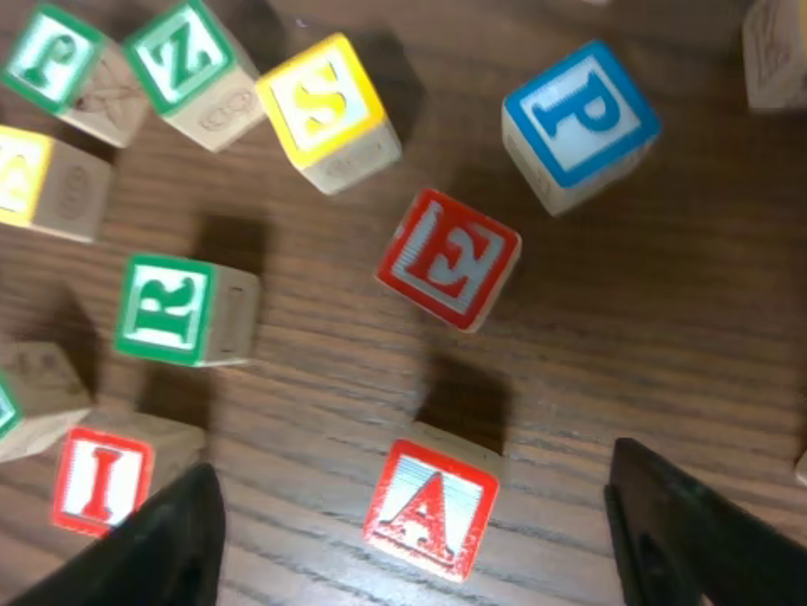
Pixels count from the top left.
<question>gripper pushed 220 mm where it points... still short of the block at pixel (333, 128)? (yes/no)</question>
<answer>no</answer>
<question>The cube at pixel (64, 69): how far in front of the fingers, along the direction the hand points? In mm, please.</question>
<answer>Close to 114 mm.</answer>
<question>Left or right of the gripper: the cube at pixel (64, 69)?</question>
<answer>Left!</answer>
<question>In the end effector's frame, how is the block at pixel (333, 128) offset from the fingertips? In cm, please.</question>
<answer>You'd move 1.9 cm left, 5.1 cm up and 8.8 cm forward.</answer>
